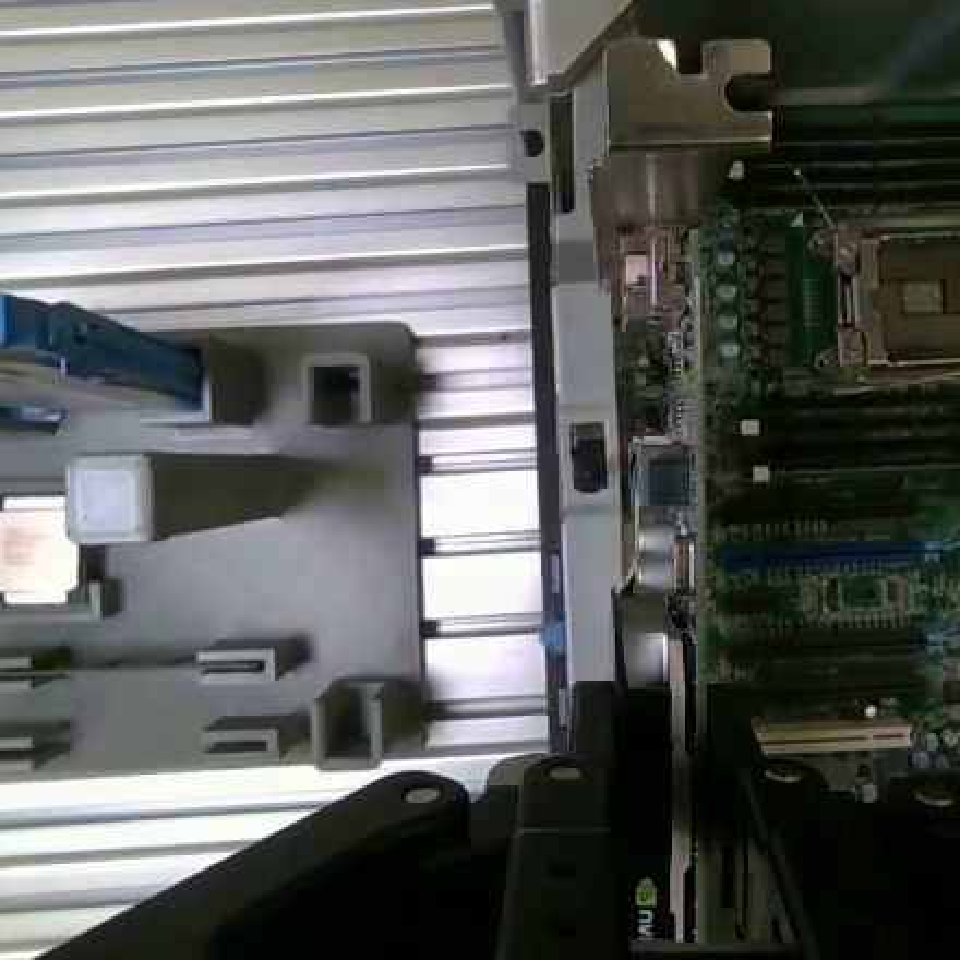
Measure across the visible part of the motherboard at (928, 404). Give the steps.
Real size: about 29.9 cm
Edge pixels: (911, 110), (949, 762)
Size in pixels = sqrt((949 - 911)^2 + (762 - 110)^2) = 653 px
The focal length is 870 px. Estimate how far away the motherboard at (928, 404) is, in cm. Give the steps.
Distance from the camera = focal length * real size / size in pixels = 870 * 29.9 / 653 = 39.8 cm
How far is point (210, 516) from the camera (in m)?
0.326
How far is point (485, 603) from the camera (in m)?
0.412
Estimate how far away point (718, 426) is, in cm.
38.5
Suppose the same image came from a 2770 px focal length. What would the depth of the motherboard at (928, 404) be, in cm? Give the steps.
Distance from the camera = focal length * real size / size in pixels = 2770 * 29.9 / 653 = 126.8 cm
